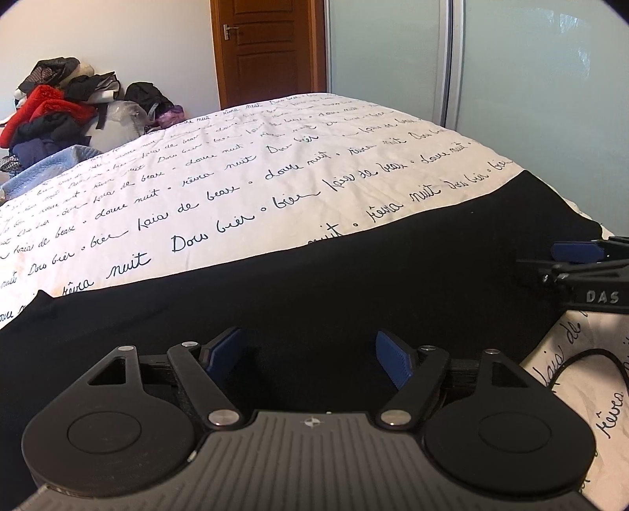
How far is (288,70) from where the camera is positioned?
2153 mm

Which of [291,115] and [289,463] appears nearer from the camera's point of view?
[289,463]

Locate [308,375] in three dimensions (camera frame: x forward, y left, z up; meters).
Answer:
(0.151, 0.002, -0.058)

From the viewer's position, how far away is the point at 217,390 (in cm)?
7.2

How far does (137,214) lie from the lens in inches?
11.66

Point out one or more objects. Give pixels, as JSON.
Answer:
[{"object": "black cable", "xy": [596, 352]}]

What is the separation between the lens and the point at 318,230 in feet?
0.827

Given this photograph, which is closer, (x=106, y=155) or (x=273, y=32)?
(x=106, y=155)

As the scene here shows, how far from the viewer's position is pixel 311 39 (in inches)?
78.52

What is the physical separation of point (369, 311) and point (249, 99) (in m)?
2.505

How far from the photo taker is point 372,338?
165mm

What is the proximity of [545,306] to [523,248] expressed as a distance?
65mm

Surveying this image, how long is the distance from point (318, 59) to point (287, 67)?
1125 mm

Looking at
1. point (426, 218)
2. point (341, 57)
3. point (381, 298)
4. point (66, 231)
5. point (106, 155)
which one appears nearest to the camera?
point (381, 298)

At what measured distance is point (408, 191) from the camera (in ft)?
0.969

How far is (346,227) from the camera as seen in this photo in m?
0.254

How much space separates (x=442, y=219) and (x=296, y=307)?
158mm

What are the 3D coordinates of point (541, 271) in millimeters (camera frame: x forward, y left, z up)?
(170, -170, -3)
